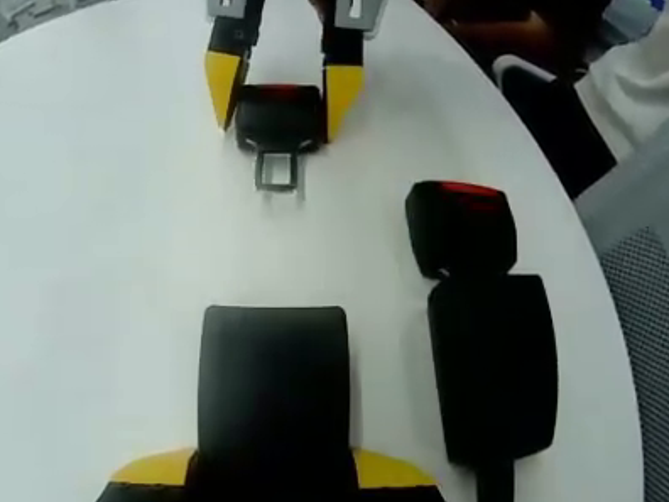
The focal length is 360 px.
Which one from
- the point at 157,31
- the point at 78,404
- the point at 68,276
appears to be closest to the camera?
the point at 78,404

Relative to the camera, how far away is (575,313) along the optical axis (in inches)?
6.78

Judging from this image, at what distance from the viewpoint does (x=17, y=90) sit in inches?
9.56

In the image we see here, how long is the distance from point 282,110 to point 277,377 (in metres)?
0.153

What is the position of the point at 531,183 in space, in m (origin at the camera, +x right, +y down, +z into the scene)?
(0.143, -0.050, 0.227)

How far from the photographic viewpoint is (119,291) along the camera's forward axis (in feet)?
0.465

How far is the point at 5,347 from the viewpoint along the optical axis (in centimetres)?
11.4

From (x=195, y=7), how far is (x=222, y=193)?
0.353 metres

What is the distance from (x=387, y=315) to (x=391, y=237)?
0.042 metres

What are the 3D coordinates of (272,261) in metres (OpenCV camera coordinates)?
(-0.028, 0.005, 0.162)

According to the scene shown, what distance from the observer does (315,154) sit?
206 mm

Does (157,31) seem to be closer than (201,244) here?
No

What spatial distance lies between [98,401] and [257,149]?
0.505 ft

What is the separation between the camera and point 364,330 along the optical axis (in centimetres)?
15.0

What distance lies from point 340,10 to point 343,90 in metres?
0.049

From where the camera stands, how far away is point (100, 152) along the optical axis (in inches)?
7.49

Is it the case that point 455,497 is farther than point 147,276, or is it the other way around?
point 147,276

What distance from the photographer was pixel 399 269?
16.9 cm

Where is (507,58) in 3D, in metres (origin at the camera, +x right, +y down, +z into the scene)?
(0.375, -0.397, 0.602)

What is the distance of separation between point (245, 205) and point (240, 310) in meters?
0.083

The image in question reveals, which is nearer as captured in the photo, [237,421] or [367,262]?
[237,421]

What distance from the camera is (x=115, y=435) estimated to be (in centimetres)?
10.7

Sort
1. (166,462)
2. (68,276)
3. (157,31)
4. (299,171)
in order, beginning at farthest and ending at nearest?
(157,31) → (299,171) → (68,276) → (166,462)
